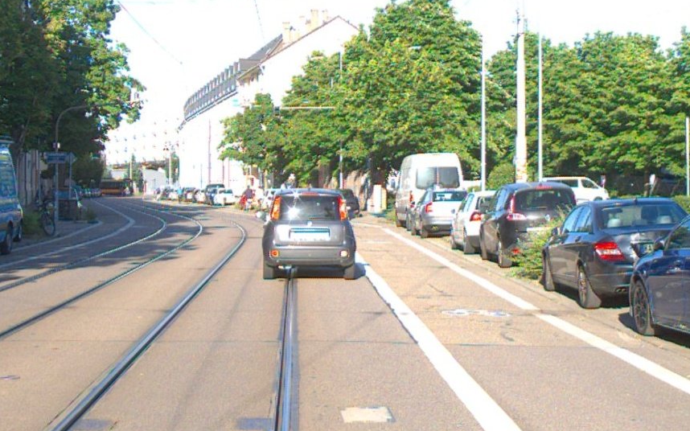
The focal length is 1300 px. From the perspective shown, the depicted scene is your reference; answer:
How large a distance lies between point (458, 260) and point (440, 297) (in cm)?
1004

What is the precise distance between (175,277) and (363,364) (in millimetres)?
11782

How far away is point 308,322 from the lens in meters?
15.6

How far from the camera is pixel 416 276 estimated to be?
24283mm

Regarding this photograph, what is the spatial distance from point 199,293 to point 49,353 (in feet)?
23.5

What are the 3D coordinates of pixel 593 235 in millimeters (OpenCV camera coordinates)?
(3476, 259, 18194)

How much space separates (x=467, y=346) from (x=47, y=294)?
8.46 meters

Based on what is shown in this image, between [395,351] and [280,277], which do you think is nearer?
[395,351]

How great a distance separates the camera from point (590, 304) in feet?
58.9

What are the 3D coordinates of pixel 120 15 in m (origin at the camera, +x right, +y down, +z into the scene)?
(-13.33, -11.32, 76.76)

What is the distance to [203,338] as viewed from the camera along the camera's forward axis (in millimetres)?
13824

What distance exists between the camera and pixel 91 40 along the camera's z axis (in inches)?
2927

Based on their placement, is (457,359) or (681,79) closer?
(457,359)

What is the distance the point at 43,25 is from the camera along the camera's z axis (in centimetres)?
4354

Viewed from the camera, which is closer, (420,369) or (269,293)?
(420,369)

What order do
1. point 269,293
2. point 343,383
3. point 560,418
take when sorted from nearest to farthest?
point 560,418
point 343,383
point 269,293

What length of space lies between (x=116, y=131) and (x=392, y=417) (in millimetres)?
69549

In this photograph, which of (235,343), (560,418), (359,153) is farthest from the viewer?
(359,153)

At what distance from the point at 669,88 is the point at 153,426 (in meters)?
73.3

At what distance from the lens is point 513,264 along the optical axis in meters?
27.0

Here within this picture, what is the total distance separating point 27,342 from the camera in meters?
13.4

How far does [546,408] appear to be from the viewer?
9651mm

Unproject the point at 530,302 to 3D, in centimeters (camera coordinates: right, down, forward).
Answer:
(270, 122, 1900)
